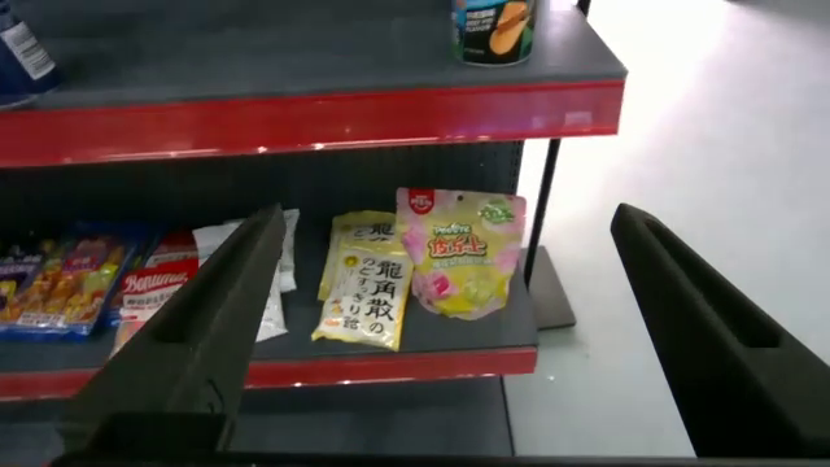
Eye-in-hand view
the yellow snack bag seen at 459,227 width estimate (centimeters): 15.1
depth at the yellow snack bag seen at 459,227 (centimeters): 56.6
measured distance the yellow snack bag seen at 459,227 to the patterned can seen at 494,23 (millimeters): 304
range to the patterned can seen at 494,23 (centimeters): 29.5
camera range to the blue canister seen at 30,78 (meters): 0.309
